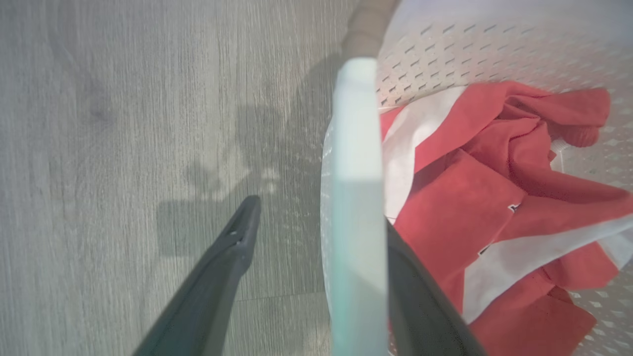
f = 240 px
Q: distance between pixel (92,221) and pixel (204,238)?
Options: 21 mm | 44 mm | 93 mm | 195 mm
93 mm
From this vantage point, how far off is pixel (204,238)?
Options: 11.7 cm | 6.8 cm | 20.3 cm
20.3 cm
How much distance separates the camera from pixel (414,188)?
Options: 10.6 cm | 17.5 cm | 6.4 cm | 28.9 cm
17.5 cm
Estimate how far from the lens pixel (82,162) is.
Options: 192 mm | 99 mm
192 mm
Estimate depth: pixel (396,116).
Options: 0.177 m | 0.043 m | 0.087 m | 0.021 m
0.177 m
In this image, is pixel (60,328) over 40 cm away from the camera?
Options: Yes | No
No
